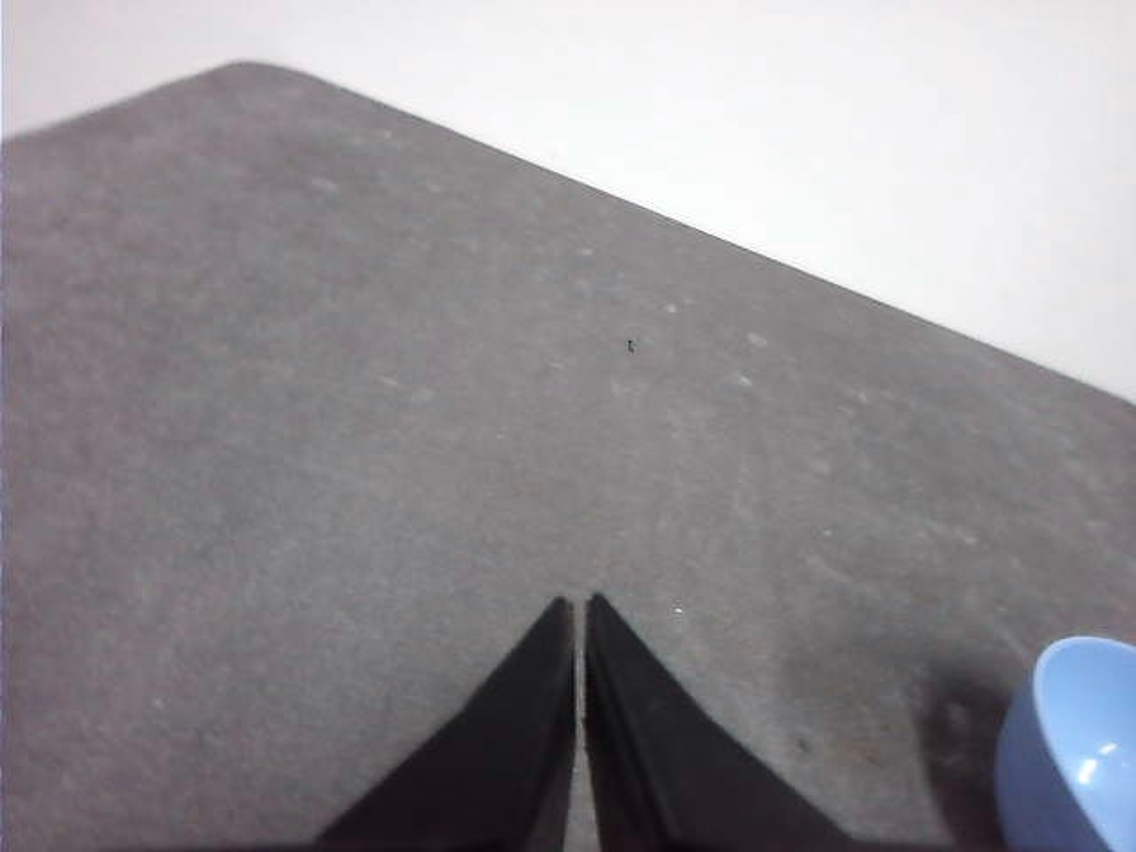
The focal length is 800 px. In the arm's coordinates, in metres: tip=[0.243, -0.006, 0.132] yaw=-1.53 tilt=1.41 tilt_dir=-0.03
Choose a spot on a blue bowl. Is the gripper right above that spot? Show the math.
Blue bowl: at (1076, 737)
Where the gripper would land: below the picture
Error right in the picture ≈ 0.227 m
Error up in the picture ≈ 0.106 m
Picture right, in the arm's axes = (cos(yaw), sin(yaw)) = (cos(-1.53), sin(-1.53)) = (0.041, -0.999)
Picture up, in the arm's axes = (-sin(yaw), cos(yaw)) = (0.999, 0.041)
Move = error right · picture right + error up · picture up = 0.227 · (0.041, -0.999) + 0.106 · (0.999, 0.041) = (0.115, -0.222) m
Target = tip + move = (0.243, -0.006) + (0.115, -0.222) = (0.358, -0.228) m
Distance to move = √(0.115² + (-0.222)²) = 0.250 m
Lined up (within 0.02 m)? 0.250 ≥ 0.02, so no
